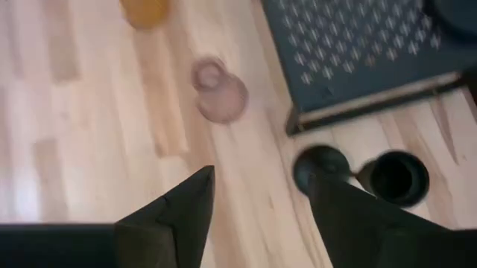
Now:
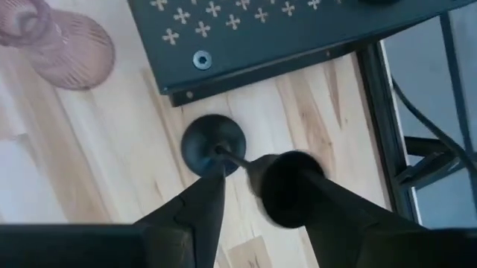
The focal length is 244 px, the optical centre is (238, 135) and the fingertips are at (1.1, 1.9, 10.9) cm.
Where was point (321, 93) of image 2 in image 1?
[429, 129]
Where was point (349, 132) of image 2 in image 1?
[468, 169]
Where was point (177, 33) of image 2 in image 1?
[310, 75]
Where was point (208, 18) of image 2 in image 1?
[332, 66]
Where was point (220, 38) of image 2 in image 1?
[340, 78]
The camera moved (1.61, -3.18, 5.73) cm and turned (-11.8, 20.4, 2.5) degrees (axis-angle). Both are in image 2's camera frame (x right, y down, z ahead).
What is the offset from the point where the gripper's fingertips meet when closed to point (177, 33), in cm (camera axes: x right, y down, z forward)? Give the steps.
Match in image 1: (310, 75)
Lens distortion: small
Corrected for the turn = (310, 75) rotated by (11.8, -20.4, -2.5) degrees = (219, 20)
Shift in x = 219 − 177 = 42 px
Pixels from centre = 219 − 238 = -19 px
Depth = (focal length × move right − pixels from centre × move ahead) ÷ shift = (244 × 1.61 − (-19) × 5.73) ÷ 42 = (392.84 − (-108.87)) ÷ 42 = 501.71 ÷ 42 = 11.9 cm
Right of the camera = (x − centre x) × depth ÷ focal length = (177 − 238) × 11.9 ÷ 244 = -3.0 cm
Down from the camera = (y − centre y) × depth ÷ focal length = (33 − 135) × 11.9 ÷ 244 = -5.0 cm
From the fingertips = (right, down, depth) − fingertips = (-3.0, -5.0, 11.9) − (1.1, 1.9, 10.9) = (-4.1, -6.9, 1.0) cm
Is that point where the fingertips would close? no
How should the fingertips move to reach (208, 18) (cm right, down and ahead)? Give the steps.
Match in image 1: (332, 66)
Lens distortion: small
Corrected for the turn = (332, 66) rotated by (11.8, -20.4, -2.5) degrees = (240, 12)
Shift in x = 240 − 208 = 32 px
Pixels from centre = 240 − 238 = 2 px
Depth = (focal length × move right − pixels from centre × move ahead) ÷ shift = (244 × 1.61 − 2 × 5.73) ÷ 32 = (392.84 − 11.46) ÷ 32 = 381.38 ÷ 32 = 11.9 cm
Right of the camera = (x − centre x) × depth ÷ focal length = (208 − 238) × 11.9 ÷ 244 = -1.5 cm
Down from the camera = (y − centre y) × depth ÷ focal length = (18 − 135) × 11.9 ÷ 244 = -5.7 cm
From the fingertips = (right, down, depth) − fingertips = (-1.5, -5.7, 11.9) − (1.1, 1.9, 10.9) = (-2.6, -7.6, 1.0) cm
Is that point where the fingertips would close? no
